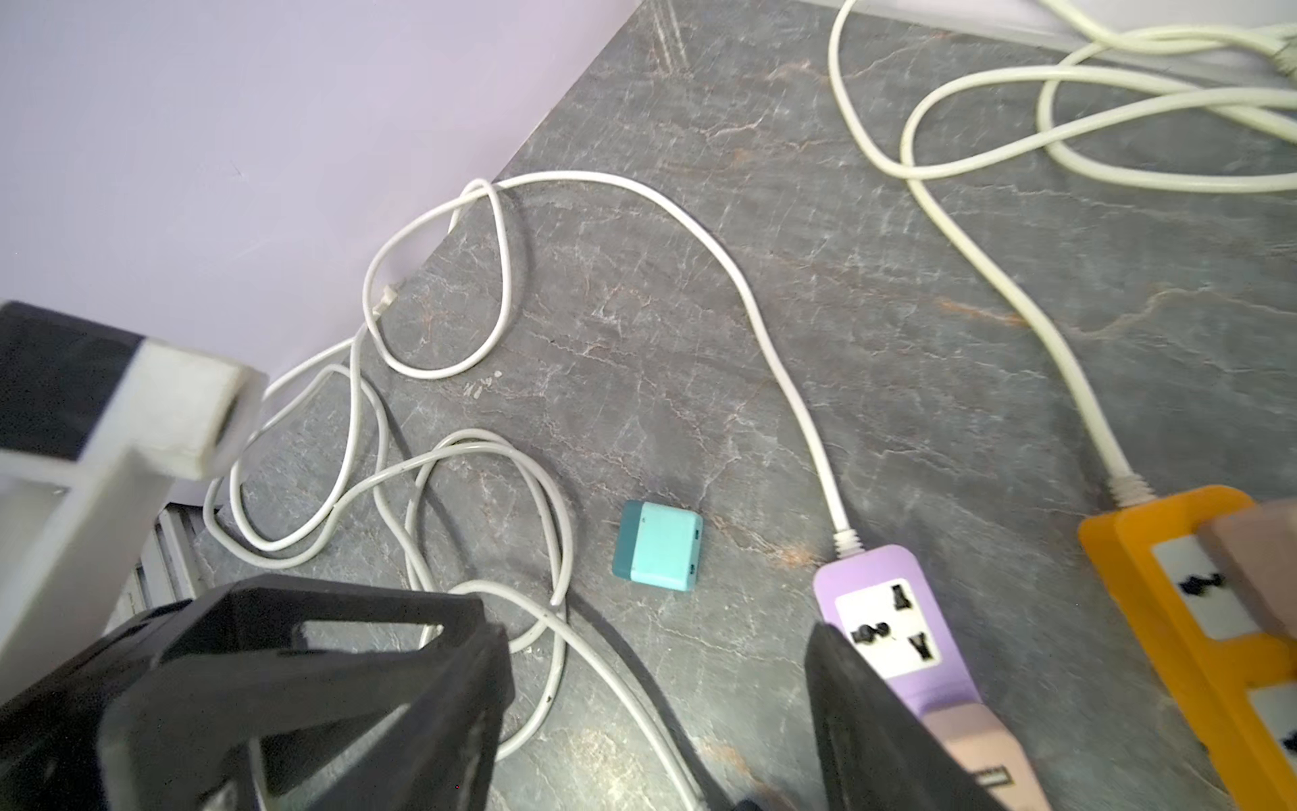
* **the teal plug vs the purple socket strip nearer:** The purple socket strip
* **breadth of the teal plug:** 4.8 cm
